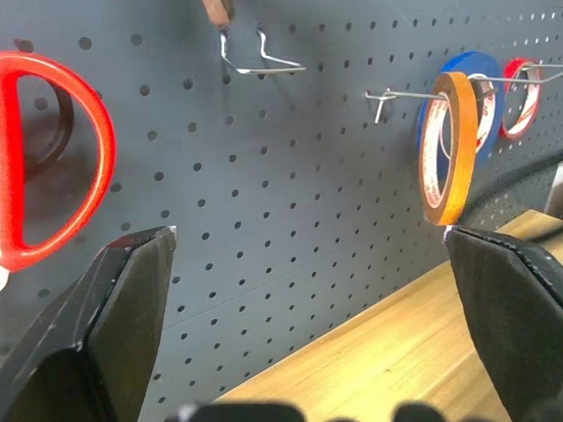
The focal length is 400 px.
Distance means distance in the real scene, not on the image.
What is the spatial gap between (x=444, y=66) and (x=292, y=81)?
16.4cm

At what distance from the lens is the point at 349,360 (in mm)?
345

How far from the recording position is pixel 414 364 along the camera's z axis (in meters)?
0.338

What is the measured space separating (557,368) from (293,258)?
0.865ft

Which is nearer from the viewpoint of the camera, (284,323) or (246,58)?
(246,58)

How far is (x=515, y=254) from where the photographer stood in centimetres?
8.1

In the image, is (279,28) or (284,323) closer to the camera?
(279,28)

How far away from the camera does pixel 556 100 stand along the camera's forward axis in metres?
0.513

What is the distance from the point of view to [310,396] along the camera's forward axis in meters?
0.313

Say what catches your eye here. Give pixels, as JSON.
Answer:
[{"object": "yellow tape", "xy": [445, 147]}]

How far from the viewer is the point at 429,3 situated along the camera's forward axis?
315 millimetres

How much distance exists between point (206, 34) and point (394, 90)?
0.556 ft

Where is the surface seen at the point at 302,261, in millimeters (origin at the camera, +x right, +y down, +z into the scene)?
(17, 42, 334)

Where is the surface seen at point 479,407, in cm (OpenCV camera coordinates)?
(15.1, 15.0, 30.6)

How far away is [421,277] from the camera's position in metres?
0.455

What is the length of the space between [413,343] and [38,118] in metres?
0.332

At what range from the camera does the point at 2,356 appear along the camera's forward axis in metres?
0.213

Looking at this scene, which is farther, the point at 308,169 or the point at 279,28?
the point at 308,169
